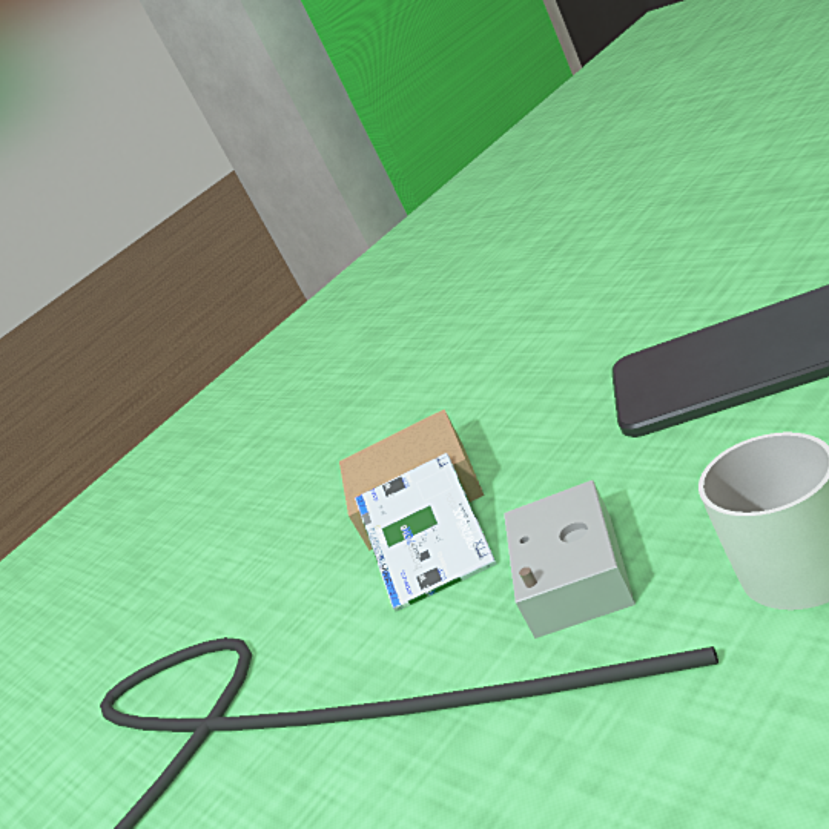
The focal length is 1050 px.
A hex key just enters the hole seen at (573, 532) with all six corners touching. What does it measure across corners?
1.3 centimetres
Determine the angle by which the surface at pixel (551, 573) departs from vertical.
90°
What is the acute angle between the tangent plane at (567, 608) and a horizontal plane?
90°
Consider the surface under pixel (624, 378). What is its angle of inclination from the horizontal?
1°
